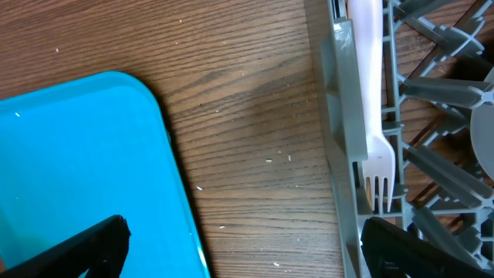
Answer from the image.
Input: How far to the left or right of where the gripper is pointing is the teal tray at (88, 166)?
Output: 18.3 centimeters left
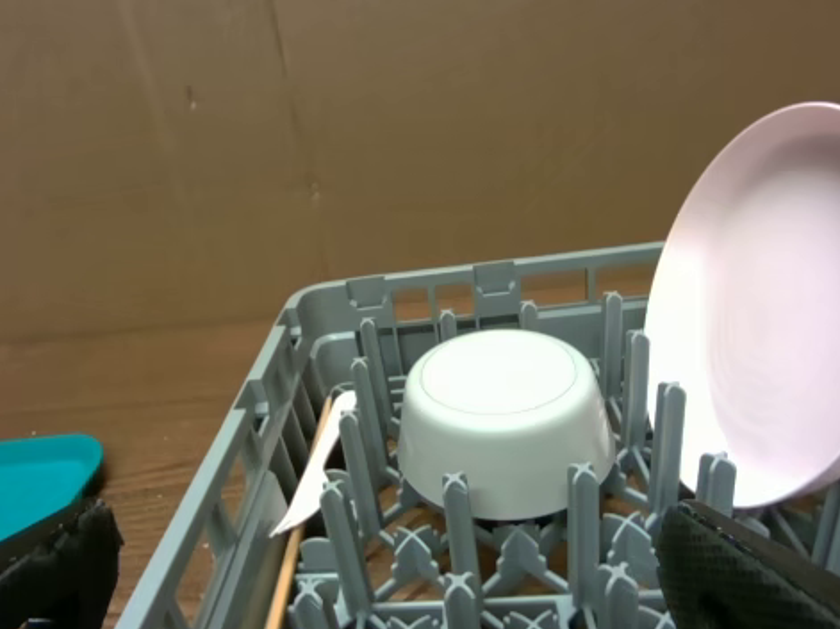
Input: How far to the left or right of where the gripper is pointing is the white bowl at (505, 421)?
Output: 5.3 centimeters right
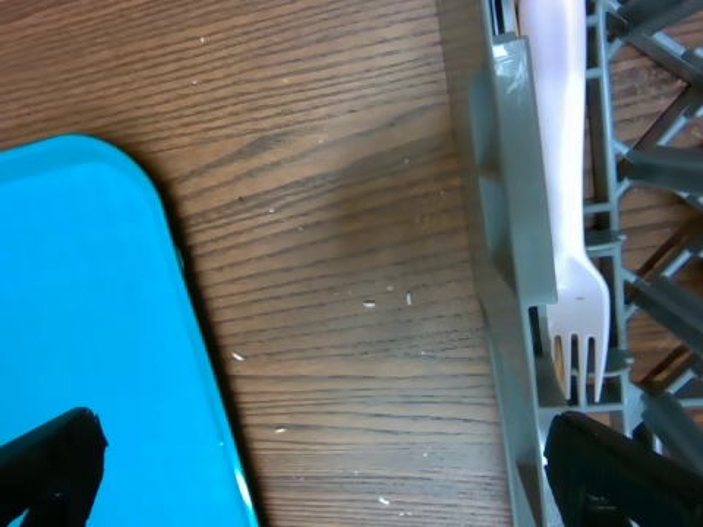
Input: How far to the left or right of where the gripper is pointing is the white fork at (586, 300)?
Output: 9.9 centimeters right
